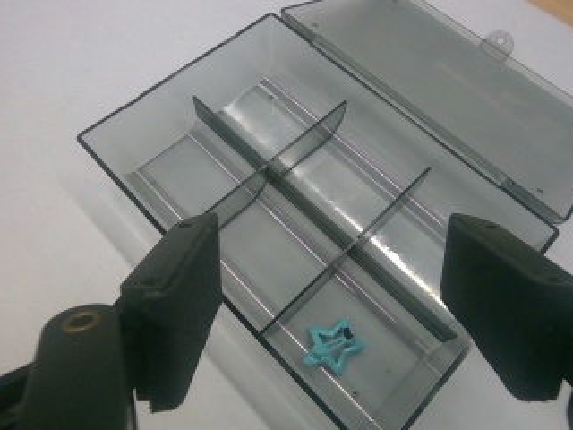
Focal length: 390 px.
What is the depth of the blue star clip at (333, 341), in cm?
18.4
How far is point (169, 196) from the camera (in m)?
0.214
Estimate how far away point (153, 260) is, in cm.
7.6
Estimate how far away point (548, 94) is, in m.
0.253
